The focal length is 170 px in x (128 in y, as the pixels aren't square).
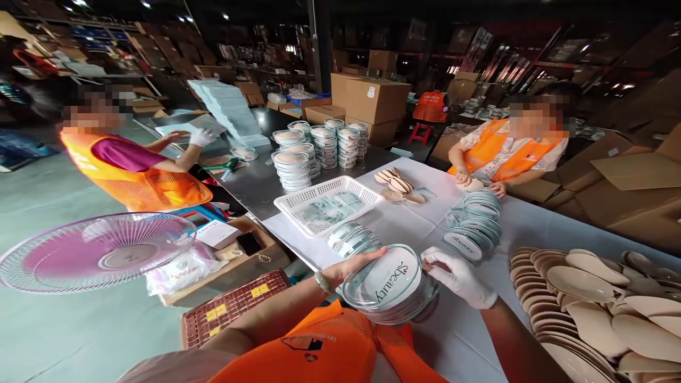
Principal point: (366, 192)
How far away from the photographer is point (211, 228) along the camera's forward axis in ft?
3.260

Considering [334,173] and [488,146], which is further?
[334,173]

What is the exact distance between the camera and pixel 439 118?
264.6 cm

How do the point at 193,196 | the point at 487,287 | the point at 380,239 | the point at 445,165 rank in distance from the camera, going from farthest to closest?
the point at 445,165 → the point at 193,196 → the point at 380,239 → the point at 487,287

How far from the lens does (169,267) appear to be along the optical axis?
2.536 ft

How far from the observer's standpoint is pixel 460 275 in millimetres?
274

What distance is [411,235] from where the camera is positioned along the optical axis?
761mm

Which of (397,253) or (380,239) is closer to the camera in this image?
(397,253)

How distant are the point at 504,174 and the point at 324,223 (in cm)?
110.4

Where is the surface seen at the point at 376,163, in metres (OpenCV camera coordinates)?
(0.093, -0.351, 1.519)

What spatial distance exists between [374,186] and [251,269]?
1071 mm

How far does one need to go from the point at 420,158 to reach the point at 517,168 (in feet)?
6.576

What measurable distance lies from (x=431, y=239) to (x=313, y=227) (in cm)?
53.2

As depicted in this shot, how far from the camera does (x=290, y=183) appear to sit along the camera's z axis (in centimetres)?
91.7

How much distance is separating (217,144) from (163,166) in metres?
0.688

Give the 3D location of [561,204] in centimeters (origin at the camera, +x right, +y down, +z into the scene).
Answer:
(225.1, 17.6, 193.4)

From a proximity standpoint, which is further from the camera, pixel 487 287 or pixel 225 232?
pixel 225 232

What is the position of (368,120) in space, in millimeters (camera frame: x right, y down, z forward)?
(38, -1301, 2289)

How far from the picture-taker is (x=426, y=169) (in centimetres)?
128.8

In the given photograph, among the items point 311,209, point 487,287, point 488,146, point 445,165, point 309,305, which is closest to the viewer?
point 487,287

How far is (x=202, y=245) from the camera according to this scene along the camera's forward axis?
91.3 centimetres

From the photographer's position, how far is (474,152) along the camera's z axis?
3.318 ft

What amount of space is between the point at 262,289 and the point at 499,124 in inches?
63.24
